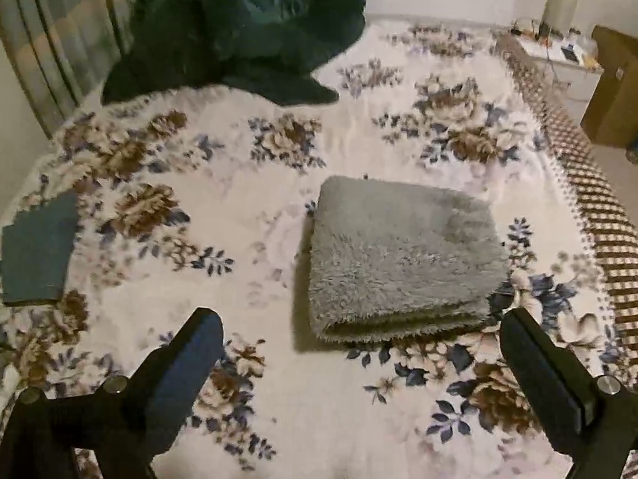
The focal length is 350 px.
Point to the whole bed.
254,187
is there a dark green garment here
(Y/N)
Y
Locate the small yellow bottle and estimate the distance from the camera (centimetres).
This image doesn't seem to have a small yellow bottle in it.
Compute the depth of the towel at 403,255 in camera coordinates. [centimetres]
57.8 centimetres
